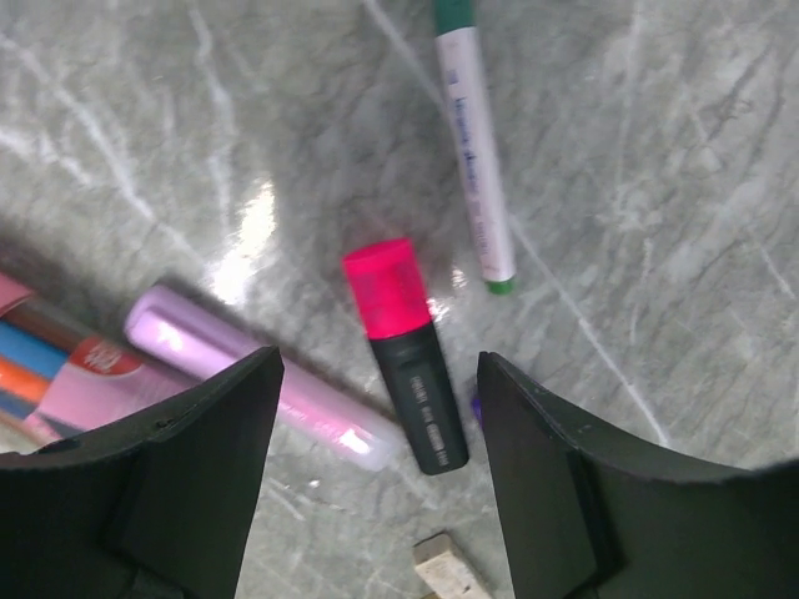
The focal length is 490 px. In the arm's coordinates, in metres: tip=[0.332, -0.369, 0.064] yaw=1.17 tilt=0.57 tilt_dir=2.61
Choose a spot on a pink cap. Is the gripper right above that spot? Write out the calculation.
Pink cap: at (387, 283)
Spot straight below the gripper: (375, 322)
Error right in the image ≈ 0.004 m
Error up in the image ≈ 0.015 m
Image right, in the arm's axes = (cos(yaw), sin(yaw)) = (cos(1.17), sin(1.17)) = (0.390, 0.921)
Image up, in the arm's axes = (-sin(yaw), cos(yaw)) = (-0.921, 0.390)
Move = error right * image right + error up * image up = 0.004 * (0.390, 0.921) + 0.015 * (-0.921, 0.390) = (-0.012, 0.010) m
Goal = tip + move = (0.332, -0.369) + (-0.012, 0.010) = (0.320, -0.359) m
Distance to move = sqrt((-0.012)^2 + 0.010^2) = 0.016 m
Lined up (within 0.02 m)? 0.016 < 0.02, so yes
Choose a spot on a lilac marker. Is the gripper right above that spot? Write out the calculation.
Lilac marker: at (172, 330)
Spot straight below the gripper: (375, 322)
Error right in the image ≈ -0.074 m
Error up in the image ≈ -0.001 m
Image right, in the arm's axes = (cos(yaw), sin(yaw)) = (cos(1.17), sin(1.17)) = (0.390, 0.921)
Image up, in the arm's axes = (-sin(yaw), cos(yaw)) = (-0.921, 0.390)
Move = error right * image right + error up * image up = -0.074 * (0.390, 0.921) + (-0.001) * (-0.921, 0.390) = (-0.028, -0.069) m
Goal = tip + move = (0.332, -0.369) + (-0.028, -0.069) = (0.304, -0.438) m
Distance to move = sqrt((-0.028)^2 + (-0.069)^2) = 0.074 m
Lined up (within 0.02 m)? 0.074 >= 0.02, so no
